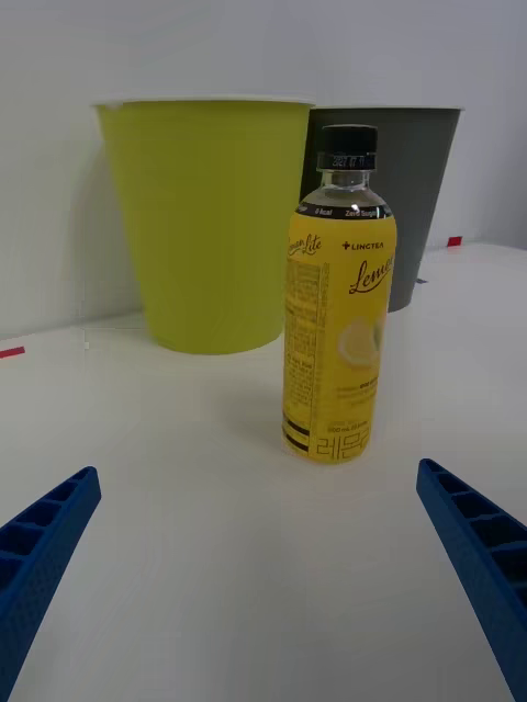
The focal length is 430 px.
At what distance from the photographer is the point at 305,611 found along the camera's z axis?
202mm

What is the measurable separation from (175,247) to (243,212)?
0.225 feet

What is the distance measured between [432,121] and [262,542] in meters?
0.423

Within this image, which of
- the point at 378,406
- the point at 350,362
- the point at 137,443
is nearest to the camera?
the point at 350,362

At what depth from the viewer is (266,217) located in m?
0.388

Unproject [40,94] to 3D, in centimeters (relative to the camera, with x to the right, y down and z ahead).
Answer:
(-21.1, -24.6, 40.7)

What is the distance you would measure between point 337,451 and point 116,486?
0.145 m

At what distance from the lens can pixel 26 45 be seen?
0.389 m

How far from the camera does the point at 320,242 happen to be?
228mm

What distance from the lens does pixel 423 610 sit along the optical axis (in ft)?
0.663

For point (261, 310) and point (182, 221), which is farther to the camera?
point (261, 310)

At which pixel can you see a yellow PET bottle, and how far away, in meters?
(337, 329), 0.246 meters

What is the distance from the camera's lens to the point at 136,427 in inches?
13.00

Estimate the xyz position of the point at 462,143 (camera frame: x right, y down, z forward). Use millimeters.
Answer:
(339, -356, 724)

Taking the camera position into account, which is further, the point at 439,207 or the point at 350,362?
the point at 439,207

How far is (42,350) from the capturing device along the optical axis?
1.484 feet

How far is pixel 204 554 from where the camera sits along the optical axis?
0.229m

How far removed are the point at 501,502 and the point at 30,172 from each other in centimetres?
49.4
